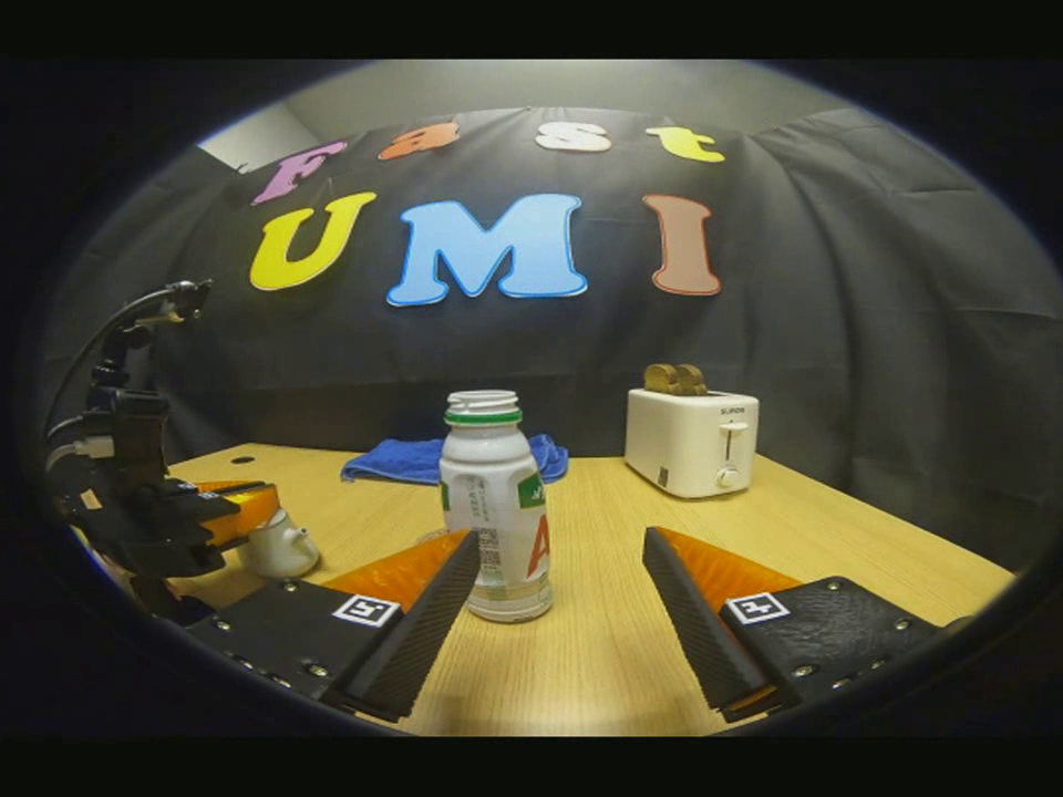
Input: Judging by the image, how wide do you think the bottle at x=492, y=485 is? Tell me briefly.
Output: Maybe 2.1 inches.
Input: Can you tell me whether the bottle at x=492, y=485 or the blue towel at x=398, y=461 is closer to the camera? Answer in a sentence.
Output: The bottle sits closer.
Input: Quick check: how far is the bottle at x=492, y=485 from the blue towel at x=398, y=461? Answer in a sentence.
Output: That's roughly 15.8 inches.
